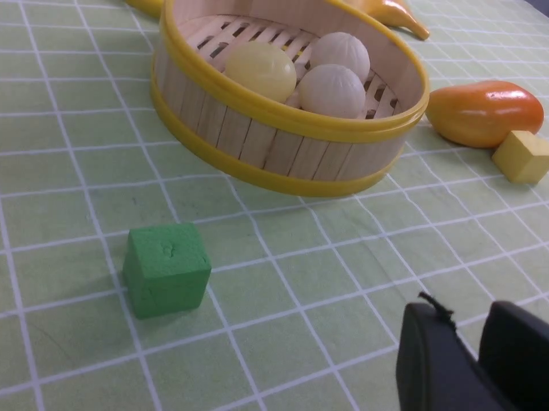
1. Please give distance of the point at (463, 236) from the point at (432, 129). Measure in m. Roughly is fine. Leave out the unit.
0.15
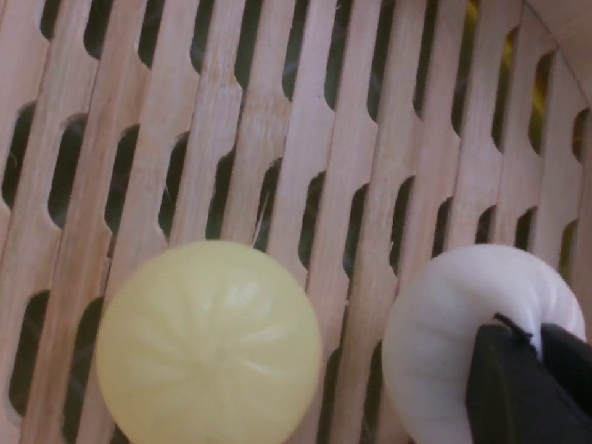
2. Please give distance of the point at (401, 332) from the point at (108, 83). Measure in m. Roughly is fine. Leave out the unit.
0.11
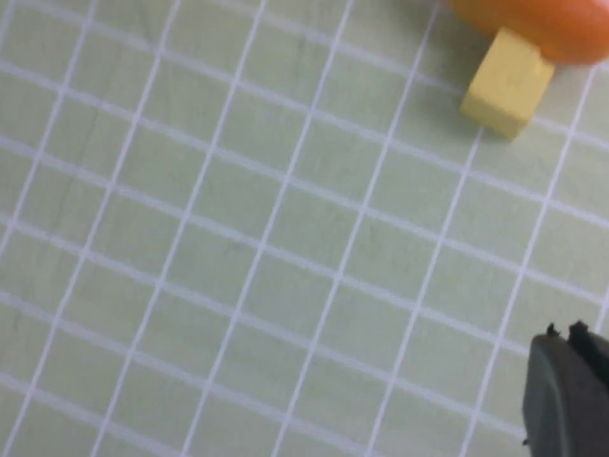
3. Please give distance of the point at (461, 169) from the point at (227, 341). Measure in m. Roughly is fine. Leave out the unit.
0.16
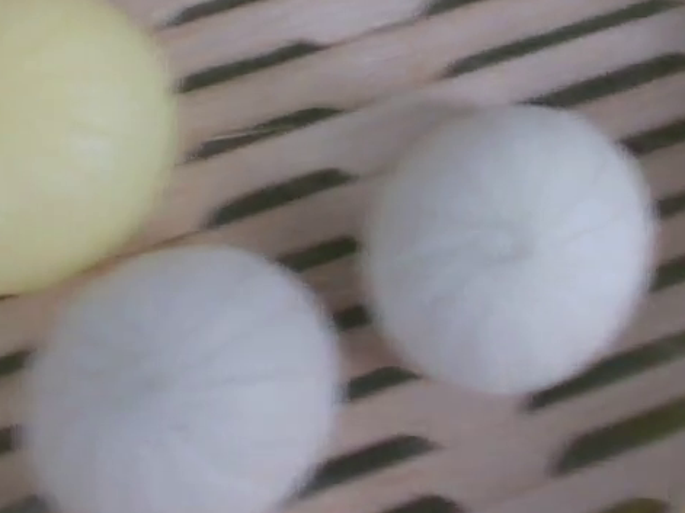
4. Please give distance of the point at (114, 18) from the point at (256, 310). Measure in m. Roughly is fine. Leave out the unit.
0.06
